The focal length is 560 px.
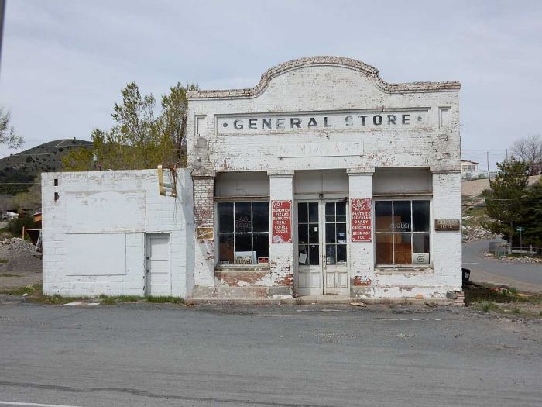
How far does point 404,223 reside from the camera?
1519 cm

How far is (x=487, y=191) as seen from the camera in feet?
169

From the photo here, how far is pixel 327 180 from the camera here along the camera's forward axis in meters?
15.6

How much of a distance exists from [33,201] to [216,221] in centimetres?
5191

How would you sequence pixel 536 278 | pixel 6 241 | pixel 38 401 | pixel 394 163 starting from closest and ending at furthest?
pixel 38 401, pixel 394 163, pixel 536 278, pixel 6 241

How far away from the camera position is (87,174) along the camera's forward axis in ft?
51.4

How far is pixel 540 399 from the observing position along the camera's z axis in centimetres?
664

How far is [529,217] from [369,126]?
38617 mm

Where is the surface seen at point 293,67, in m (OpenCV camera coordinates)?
(0.61, -3.63, 15.12)

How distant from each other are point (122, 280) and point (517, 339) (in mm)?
10040

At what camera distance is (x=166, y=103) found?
2856 centimetres

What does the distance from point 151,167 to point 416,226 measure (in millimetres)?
14438

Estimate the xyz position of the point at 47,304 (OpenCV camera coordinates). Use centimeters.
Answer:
(-592, 267, 1495)

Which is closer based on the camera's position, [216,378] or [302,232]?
[216,378]

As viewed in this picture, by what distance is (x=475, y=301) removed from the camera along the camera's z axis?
15.5 metres

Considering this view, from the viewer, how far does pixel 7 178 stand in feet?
246

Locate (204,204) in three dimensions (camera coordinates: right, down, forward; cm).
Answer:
(-182, 2, 1534)

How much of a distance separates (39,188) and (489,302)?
183ft

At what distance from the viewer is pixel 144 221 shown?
1545cm

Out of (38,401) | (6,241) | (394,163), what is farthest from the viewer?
(6,241)

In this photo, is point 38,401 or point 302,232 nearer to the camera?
point 38,401

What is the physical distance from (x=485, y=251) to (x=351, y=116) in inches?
1708
